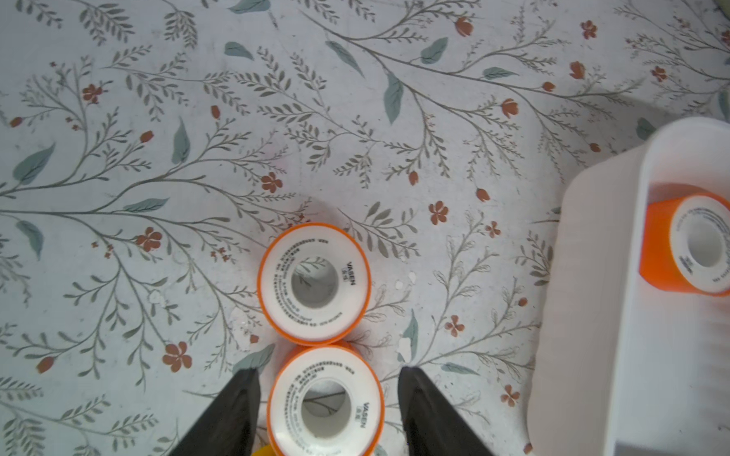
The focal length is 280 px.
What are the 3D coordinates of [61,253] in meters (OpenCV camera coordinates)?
(-0.198, 0.016, 0.161)

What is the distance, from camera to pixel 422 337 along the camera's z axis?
204mm

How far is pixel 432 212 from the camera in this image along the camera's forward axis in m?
0.215

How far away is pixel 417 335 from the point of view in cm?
20.3

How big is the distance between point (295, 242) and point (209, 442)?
4.65 inches

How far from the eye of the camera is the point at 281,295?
0.546 ft

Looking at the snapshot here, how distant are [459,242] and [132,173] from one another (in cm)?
23.7

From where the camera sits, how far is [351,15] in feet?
0.711

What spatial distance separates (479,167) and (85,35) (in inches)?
11.90

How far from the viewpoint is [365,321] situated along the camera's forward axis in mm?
197

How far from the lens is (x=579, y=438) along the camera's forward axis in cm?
16.3

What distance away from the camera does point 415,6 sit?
0.748ft

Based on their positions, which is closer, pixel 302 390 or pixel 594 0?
pixel 302 390

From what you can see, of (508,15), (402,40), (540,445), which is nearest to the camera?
(540,445)

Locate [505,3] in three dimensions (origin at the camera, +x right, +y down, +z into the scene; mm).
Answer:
(115, -176, 244)

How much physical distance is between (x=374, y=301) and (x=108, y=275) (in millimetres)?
178

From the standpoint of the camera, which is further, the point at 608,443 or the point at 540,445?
the point at 540,445

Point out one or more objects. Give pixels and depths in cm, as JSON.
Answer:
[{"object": "orange roll", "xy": [325, 409], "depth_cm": 18.5}]
